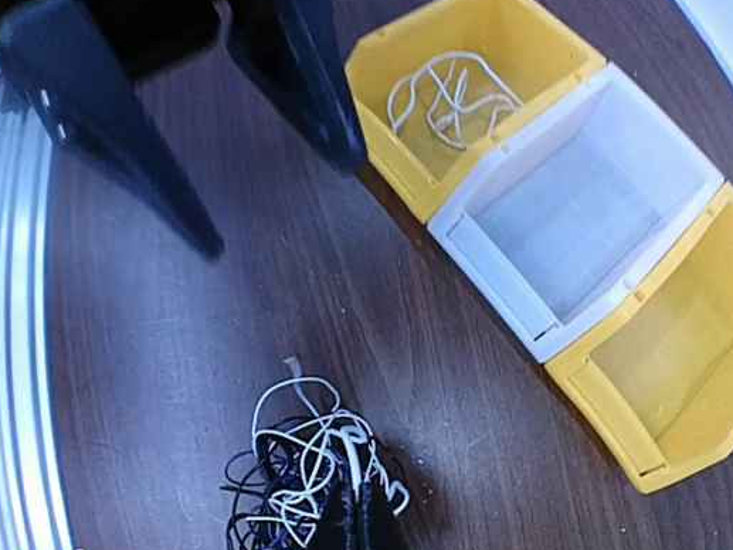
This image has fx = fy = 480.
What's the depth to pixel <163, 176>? Pixel <163, 176> sits about 10.6cm away.
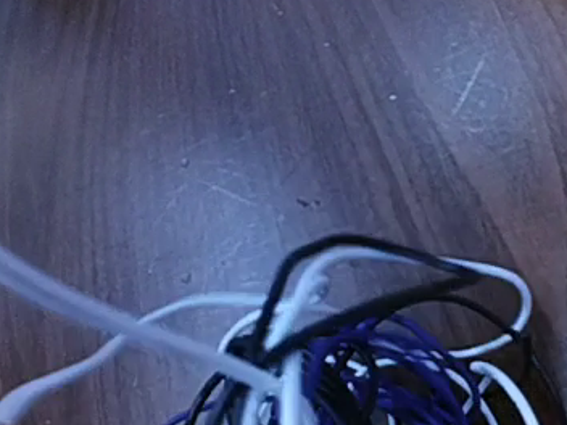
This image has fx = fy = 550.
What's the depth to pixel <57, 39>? Pixel <57, 39> sits about 27.3cm away.
